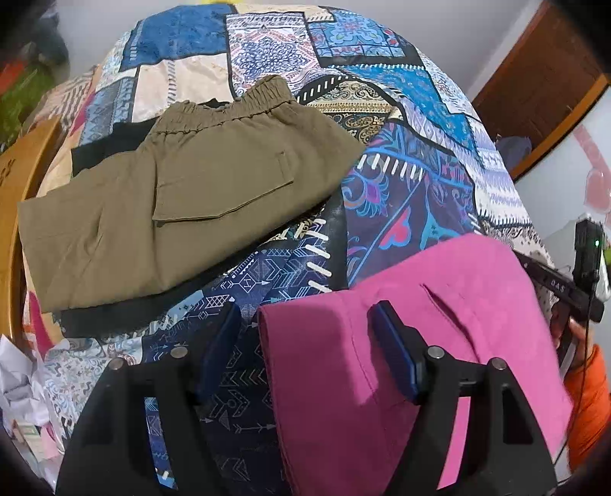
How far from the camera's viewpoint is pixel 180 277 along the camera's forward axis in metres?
0.15

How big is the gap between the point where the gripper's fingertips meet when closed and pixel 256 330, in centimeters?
3.2

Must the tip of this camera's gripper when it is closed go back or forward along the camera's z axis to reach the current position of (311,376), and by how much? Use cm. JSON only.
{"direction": "back", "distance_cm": 4.4}

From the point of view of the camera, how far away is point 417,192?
17.2cm

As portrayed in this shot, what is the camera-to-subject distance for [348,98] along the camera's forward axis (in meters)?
0.22

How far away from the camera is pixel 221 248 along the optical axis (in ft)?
0.52

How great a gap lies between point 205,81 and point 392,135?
1.071 feet

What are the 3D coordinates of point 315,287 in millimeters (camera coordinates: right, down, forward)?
(4, 22, 126)

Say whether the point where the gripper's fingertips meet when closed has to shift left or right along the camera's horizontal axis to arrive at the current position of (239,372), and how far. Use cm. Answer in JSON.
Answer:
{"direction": "left", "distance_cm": 3.4}

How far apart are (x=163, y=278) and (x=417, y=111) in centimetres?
28.0

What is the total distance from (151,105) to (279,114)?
221mm

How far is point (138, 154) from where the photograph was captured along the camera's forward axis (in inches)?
7.50

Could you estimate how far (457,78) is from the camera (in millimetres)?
1345

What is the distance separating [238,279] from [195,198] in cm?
7.5

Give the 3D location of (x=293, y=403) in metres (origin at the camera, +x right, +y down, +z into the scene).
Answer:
(-0.006, 0.064, 0.080)

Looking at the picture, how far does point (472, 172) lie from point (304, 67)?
34.1 centimetres

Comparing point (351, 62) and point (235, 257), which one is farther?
point (351, 62)

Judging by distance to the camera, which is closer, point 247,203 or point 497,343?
point 497,343

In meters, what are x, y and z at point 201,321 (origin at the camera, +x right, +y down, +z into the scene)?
(-0.071, 0.050, 0.140)

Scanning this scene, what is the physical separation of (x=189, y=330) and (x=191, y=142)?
0.18m

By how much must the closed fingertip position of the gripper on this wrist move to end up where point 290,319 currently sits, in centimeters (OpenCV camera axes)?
(-0.7, -0.3, -3.2)

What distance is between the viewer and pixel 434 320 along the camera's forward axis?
0.10 meters

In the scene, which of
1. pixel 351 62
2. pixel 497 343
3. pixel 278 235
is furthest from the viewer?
pixel 351 62

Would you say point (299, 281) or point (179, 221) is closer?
point (299, 281)

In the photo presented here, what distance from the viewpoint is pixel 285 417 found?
7.6cm

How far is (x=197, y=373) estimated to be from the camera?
0.207 feet

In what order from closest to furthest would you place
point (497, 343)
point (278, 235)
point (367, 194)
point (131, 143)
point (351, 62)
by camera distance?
point (497, 343), point (367, 194), point (278, 235), point (131, 143), point (351, 62)
